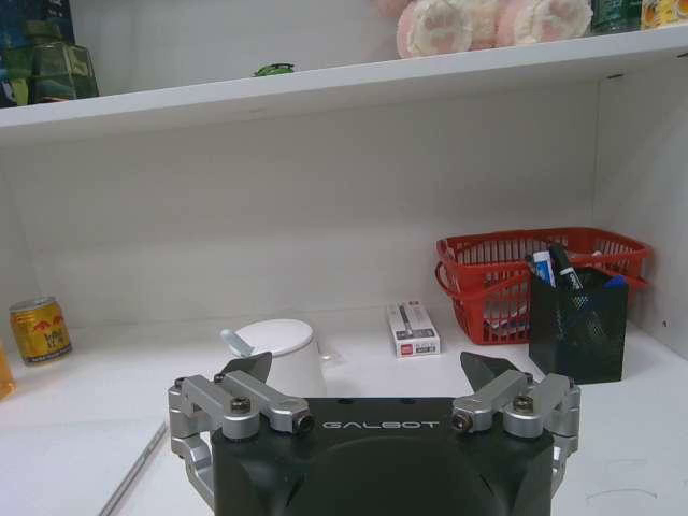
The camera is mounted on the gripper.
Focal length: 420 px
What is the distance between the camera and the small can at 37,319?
about 0.613 m
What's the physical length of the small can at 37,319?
about 0.093 m
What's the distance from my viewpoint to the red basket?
about 0.503 m
